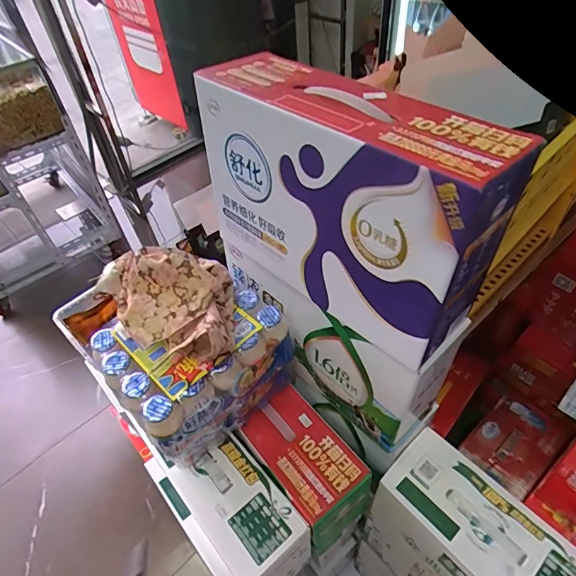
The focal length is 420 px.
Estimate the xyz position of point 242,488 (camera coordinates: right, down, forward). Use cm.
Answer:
(-6.2, 27.3, 57.1)

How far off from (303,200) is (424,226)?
132 mm

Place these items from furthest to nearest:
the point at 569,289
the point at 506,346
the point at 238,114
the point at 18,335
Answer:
1. the point at 18,335
2. the point at 506,346
3. the point at 569,289
4. the point at 238,114

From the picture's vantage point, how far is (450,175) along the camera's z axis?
28.8 cm

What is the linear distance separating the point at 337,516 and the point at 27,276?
1568 millimetres

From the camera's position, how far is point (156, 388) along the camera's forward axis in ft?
1.584

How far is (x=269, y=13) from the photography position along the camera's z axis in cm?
212.3

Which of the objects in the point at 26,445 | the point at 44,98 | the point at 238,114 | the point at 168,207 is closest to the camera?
the point at 238,114

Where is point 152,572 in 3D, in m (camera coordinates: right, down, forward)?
(-0.365, 0.765, 1.127)

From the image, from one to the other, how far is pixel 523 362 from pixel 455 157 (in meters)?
0.871

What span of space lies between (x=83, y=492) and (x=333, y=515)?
1014 millimetres

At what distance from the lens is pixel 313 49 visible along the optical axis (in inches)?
89.53

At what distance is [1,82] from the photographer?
1096 mm

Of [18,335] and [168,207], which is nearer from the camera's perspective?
[18,335]

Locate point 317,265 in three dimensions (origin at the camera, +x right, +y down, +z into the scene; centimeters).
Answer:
(3.2, -2.5, 45.5)

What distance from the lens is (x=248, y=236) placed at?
1.752ft

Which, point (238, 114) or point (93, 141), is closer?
point (238, 114)

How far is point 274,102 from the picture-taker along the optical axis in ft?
1.240

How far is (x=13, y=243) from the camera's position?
185.6cm

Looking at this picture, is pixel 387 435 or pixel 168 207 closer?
pixel 387 435

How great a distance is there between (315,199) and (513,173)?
0.555 ft

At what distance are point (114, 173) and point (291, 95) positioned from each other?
71.84 inches

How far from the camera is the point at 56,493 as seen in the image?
1263mm
